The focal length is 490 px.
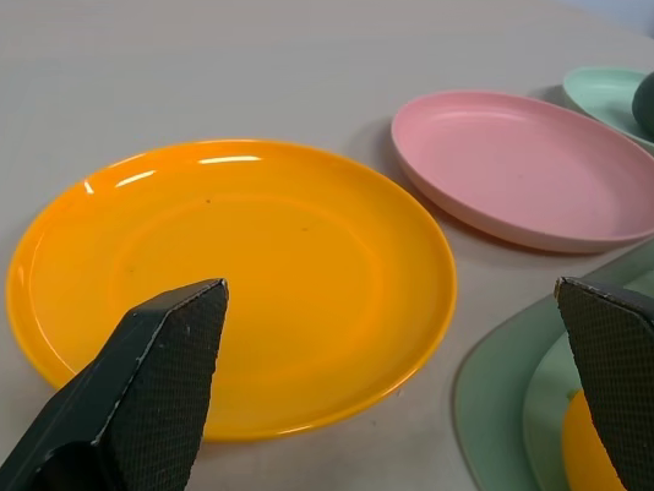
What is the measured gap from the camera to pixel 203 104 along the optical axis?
0.369 m

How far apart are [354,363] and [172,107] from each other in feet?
0.842

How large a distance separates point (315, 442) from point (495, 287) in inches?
4.95

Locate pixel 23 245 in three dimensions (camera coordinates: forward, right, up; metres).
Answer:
(0.213, -0.131, 0.000)

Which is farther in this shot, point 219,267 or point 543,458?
point 219,267

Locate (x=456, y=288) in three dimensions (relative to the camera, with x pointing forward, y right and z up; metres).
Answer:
(0.218, 0.059, -0.020)

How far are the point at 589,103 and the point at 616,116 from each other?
29mm

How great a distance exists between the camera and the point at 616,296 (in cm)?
7.9

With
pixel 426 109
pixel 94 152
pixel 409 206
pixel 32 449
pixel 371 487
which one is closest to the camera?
pixel 32 449

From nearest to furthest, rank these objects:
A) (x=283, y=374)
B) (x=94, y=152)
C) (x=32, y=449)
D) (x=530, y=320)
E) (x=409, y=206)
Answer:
(x=32, y=449) → (x=283, y=374) → (x=530, y=320) → (x=409, y=206) → (x=94, y=152)

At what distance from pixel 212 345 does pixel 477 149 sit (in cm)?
30.2

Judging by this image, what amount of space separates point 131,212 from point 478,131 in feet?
0.857

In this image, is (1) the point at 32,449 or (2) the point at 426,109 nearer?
(1) the point at 32,449

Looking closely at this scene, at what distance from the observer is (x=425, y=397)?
18.9 cm

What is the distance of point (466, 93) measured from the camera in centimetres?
39.6

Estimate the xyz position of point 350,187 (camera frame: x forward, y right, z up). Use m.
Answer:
(0.285, 0.014, 0.034)

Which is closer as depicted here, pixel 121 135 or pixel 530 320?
pixel 530 320

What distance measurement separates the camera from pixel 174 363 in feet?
0.251

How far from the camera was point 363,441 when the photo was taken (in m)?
0.173

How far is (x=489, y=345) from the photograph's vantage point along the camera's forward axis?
0.690 ft

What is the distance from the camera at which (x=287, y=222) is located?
266 mm

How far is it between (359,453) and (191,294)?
0.364 ft

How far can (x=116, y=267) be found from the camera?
0.226 m
